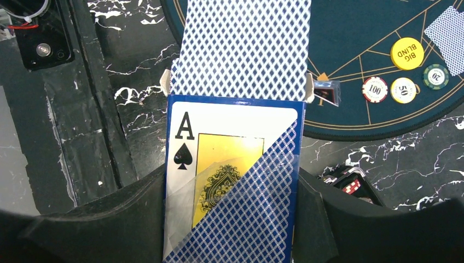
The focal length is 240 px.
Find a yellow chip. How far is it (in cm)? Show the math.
Location: (406, 53)
Opposite edges: (392, 46), (422, 61)
Apparent size = √((422 − 392)² + (61 − 46)²) = 34 px
True size ≈ 5.1 cm
Depth = focal length × true size ÷ apparent size = 240 × 5.1 ÷ 34 = 36.0 cm
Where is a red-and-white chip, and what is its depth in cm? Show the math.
Location: (374, 86)
Opposite edges: (362, 89), (388, 89)
Apparent size = 388 − 362 = 26 px
True size ≈ 4.1 cm
Depth = focal length × true size ÷ apparent size = 240 × 4.1 ÷ 26 = 37.8 cm
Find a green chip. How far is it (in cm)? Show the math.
Location: (435, 72)
Opposite edges: (423, 76), (448, 76)
Apparent size = 448 − 423 = 25 px
True size ≈ 4.1 cm
Depth = focal length × true size ÷ apparent size = 240 × 4.1 ÷ 25 = 39.4 cm
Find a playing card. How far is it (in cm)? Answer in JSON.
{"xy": [224, 130], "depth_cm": 11.1}
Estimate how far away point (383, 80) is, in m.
0.365
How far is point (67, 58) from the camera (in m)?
0.351
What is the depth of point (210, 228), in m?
0.109
